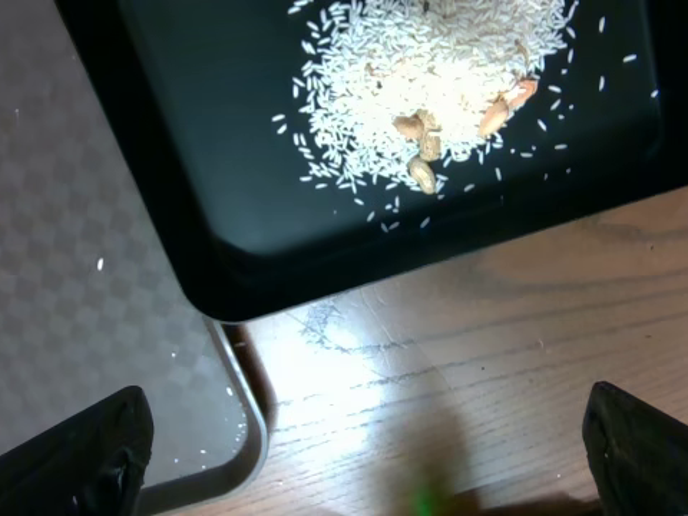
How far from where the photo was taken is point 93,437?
7.9 cm

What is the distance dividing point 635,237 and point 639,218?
11mm

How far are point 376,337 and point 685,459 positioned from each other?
0.21 meters

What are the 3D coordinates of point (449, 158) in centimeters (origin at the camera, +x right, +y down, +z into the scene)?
(5.6, -5.3, 24.4)

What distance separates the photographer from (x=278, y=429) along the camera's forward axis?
29.6cm

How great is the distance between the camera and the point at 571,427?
29.0 centimetres

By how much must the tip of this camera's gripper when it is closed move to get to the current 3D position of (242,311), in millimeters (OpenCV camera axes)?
(-54, -7, 145)

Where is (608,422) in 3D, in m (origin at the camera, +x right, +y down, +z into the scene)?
(0.050, 0.031, 0.086)

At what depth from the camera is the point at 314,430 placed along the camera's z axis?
296 millimetres

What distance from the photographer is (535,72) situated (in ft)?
0.76

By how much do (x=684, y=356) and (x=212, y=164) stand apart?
0.30m

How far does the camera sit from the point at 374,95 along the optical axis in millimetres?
236

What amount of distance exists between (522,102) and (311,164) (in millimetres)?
113

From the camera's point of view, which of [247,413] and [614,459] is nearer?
[614,459]

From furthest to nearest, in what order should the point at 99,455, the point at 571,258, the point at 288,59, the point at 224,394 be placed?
the point at 224,394, the point at 571,258, the point at 288,59, the point at 99,455

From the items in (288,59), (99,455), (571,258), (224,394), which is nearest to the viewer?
(99,455)

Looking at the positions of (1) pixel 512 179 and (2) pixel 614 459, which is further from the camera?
(1) pixel 512 179

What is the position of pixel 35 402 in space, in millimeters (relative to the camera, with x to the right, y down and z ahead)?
(-191, 89, 291)

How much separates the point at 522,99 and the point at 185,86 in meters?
0.17

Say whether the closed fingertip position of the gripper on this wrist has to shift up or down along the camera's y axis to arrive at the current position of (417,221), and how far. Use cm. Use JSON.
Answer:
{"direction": "up", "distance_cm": 5.4}

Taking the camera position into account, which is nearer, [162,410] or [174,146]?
[174,146]

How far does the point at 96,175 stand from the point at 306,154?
0.11 m

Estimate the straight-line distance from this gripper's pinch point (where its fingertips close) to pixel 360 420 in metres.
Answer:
0.21

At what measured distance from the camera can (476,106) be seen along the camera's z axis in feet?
0.77

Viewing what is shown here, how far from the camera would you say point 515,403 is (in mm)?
286

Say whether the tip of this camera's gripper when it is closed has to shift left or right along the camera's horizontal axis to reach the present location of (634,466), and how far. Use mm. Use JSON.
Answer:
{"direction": "right", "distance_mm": 48}

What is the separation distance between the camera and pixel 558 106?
236 mm
